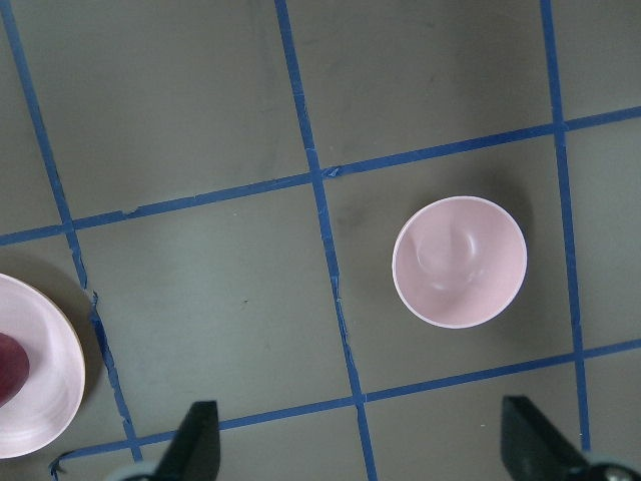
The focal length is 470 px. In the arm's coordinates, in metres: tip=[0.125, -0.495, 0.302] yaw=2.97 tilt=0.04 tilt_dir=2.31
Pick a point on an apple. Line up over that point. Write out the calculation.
Apple: at (14, 361)
Going straight down, the gripper lands at: (328, 261)
Offset right in the image ≈ -0.303 m
Offset up in the image ≈ -0.085 m
Image right, in the arm's axes = (cos(yaw), sin(yaw)) = (cos(2.97), sin(2.97)) = (-0.985, 0.171)
Image up, in the arm's axes = (-sin(yaw), cos(yaw)) = (-0.171, -0.985)
Move = offset right × image right + offset up × image up = -0.303 × (-0.985, 0.171) + (-0.085) × (-0.171, -0.985) = (0.313, 0.032) m
New position = tip + move = (0.125, -0.495) + (0.313, 0.032) = (0.438, -0.463) m
Length of the move = √(0.313² + 0.032²) = 0.315 m
Lined up before moving (within 0.02 m)? 0.315 ≥ 0.02, so no
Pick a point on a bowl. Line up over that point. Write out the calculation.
Bowl: at (459, 260)
Going straight down, the gripper lands at: (328, 261)
Offset right in the image ≈ 0.129 m
Offset up in the image ≈ -0.001 m
Image right, in the arm's axes = (cos(yaw), sin(yaw)) = (cos(2.97), sin(2.97)) = (-0.985, 0.171)
Image up, in the arm's axes = (-sin(yaw), cos(yaw)) = (-0.171, -0.985)
Move = offset right × image right + offset up × image up = 0.129 × (-0.985, 0.171) + (-0.001) × (-0.171, -0.985) = (-0.127, 0.023) m
New position = tip + move = (0.125, -0.495) + (-0.127, 0.023) = (-0.002, -0.472) m
Length of the move = √((-0.127)² + 0.023²) = 0.129 m
Lined up before moving (within 0.02 m)? 0.129 ≥ 0.02, so no
